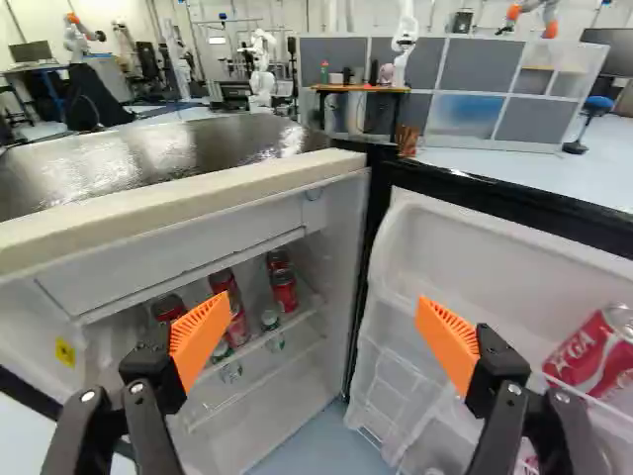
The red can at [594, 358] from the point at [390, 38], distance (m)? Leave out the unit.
3.31
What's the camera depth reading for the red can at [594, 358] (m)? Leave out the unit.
0.23
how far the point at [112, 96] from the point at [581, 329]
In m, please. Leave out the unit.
6.03
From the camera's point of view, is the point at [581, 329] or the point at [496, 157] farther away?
point at [496, 157]
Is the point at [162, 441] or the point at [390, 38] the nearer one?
point at [162, 441]
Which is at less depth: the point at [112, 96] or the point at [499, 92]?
point at [499, 92]
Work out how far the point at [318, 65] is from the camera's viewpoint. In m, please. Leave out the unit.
2.72
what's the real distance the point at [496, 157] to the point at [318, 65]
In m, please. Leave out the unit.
2.38
